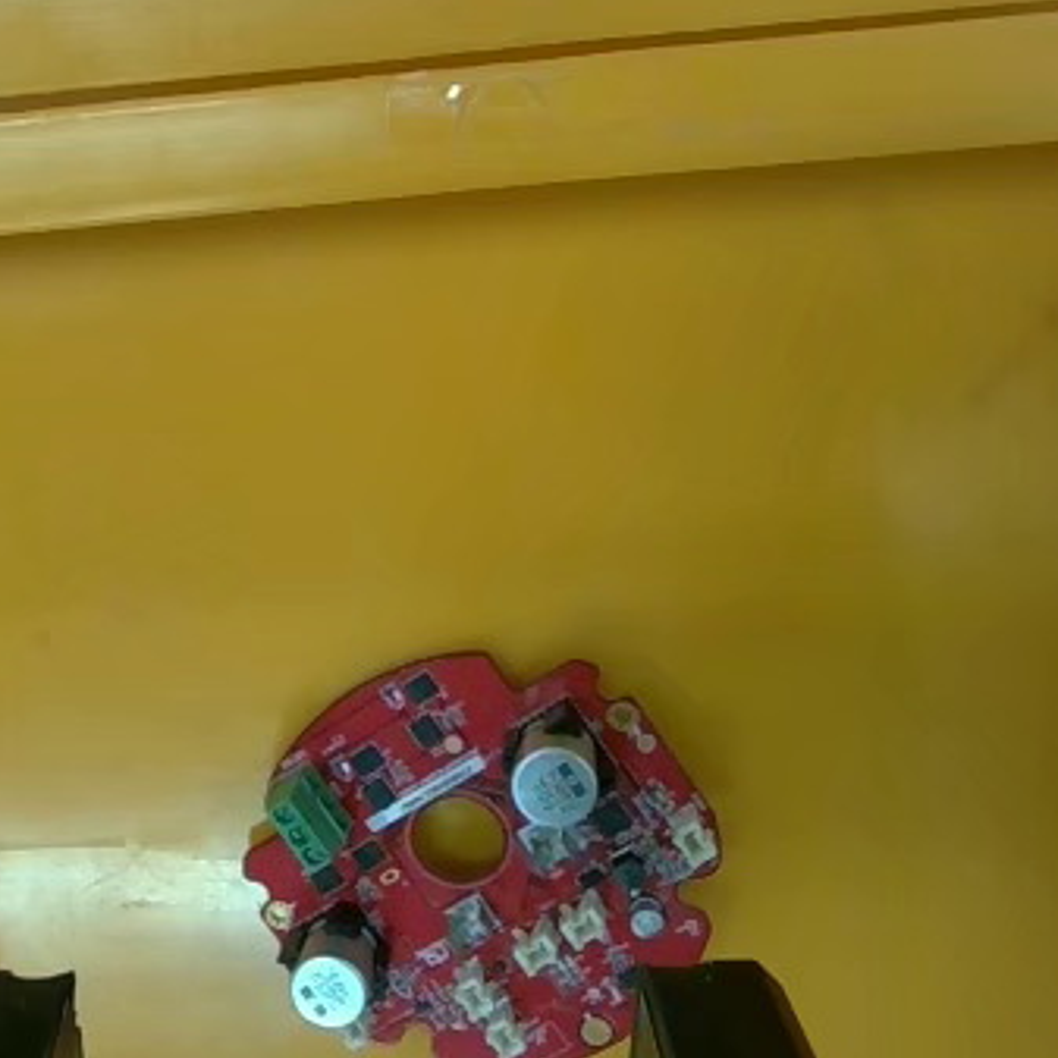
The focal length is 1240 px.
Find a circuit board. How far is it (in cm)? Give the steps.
Location: (550, 949)
Opposite edges: (364, 963), (655, 728)
Apparent size = √((655 − 364)² + (963 − 728)²) = 374 px
Actual size ≈ 7.5 cm
Depth = focal length × actual size ÷ apparent size = 1240 × 7.5 ÷ 374 = 24.9 cm
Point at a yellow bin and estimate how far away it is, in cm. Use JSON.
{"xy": [152, 127], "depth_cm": 15.3}
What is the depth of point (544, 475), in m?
0.231
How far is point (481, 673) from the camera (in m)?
0.240
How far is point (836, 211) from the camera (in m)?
0.213
